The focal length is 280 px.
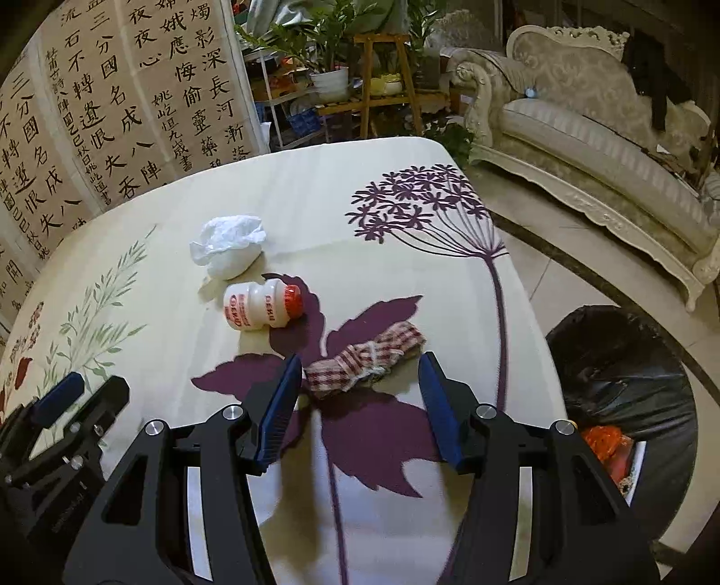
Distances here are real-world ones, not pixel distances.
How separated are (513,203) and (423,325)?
1.350 m

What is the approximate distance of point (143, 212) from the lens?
0.897 ft

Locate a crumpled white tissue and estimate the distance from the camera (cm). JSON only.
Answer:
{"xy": [230, 250], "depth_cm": 15.3}

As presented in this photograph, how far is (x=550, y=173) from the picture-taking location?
1029 mm

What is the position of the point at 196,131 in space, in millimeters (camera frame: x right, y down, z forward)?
(-536, -520, 680)

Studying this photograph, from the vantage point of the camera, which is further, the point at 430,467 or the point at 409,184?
the point at 409,184

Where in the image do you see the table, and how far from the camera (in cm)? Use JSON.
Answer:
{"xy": [405, 234], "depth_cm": 17.8}

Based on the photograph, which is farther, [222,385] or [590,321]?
[590,321]

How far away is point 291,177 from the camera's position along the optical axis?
0.252m

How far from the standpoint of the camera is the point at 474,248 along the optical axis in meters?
0.166

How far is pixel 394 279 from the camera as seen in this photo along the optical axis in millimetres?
158

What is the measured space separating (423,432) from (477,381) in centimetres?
3.4

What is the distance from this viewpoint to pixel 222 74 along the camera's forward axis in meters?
0.611

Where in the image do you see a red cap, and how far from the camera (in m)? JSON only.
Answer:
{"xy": [293, 301], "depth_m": 0.136}

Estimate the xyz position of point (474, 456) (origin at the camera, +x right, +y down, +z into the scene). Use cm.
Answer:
(3.1, 4.6, 6.2)

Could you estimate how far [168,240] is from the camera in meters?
0.219

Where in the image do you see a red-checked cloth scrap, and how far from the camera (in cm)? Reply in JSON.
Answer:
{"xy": [367, 360], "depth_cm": 12.3}

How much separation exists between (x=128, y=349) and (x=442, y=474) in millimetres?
210

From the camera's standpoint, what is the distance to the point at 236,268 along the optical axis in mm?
163

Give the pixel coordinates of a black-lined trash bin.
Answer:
(630, 383)

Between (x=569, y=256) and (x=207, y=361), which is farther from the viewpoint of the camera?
(x=569, y=256)

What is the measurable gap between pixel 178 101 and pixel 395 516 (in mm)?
1015
